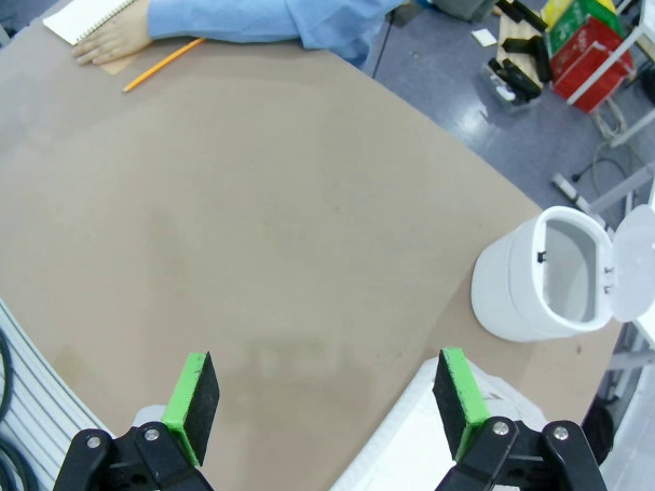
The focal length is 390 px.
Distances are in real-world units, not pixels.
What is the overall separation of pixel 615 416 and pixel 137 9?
209.1cm

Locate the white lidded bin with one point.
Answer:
(547, 274)

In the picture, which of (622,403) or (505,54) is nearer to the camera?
(622,403)

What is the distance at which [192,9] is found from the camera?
485 millimetres

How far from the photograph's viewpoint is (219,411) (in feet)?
1.325

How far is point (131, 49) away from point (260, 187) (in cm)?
33.1

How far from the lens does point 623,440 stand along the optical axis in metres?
1.170

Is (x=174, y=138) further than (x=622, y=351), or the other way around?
(x=622, y=351)

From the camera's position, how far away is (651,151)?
1.887 meters

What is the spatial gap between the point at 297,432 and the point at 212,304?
17.6 cm

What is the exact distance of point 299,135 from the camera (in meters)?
0.514

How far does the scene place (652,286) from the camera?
0.889ft

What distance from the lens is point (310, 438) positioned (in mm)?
407

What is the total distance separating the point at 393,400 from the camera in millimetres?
430

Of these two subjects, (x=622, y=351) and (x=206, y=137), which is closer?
(x=206, y=137)

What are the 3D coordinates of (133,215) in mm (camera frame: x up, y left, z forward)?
(39, 247, 455)

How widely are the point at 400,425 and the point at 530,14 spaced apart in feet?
8.513

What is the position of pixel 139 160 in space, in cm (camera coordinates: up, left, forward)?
(11.5, 25.2, 47.7)
